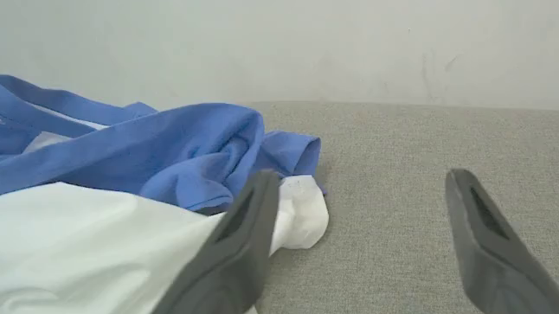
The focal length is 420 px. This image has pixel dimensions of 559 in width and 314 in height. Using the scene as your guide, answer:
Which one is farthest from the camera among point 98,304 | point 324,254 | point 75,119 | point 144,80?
point 144,80

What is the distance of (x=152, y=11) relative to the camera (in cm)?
66.7

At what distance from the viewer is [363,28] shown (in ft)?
1.89

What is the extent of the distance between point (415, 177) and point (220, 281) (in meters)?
0.28

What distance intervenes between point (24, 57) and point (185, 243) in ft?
2.25

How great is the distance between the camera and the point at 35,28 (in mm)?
749

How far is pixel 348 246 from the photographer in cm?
29.0

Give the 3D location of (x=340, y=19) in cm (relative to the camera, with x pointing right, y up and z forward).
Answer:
(8.3, 19.0, 58.0)

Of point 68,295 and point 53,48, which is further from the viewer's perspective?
point 53,48

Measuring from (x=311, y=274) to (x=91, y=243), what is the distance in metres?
0.12

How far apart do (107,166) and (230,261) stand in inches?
9.84

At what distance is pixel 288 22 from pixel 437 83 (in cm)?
23.0

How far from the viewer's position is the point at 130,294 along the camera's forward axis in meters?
0.23

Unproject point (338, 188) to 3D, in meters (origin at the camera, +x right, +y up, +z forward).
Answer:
(0.048, -0.026, 0.343)

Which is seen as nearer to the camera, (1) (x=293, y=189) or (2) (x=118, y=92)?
(1) (x=293, y=189)

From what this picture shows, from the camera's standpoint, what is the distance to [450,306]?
0.768ft

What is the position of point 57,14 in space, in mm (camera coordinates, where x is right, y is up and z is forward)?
(-329, 217, 720)

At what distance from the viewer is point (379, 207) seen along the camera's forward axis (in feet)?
1.03

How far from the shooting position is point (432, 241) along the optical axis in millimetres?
276

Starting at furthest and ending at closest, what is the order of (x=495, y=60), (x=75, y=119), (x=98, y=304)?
(x=495, y=60) → (x=75, y=119) → (x=98, y=304)

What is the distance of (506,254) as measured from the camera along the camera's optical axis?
72 mm

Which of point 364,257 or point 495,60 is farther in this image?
point 495,60

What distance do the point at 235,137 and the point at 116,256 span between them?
0.12 metres
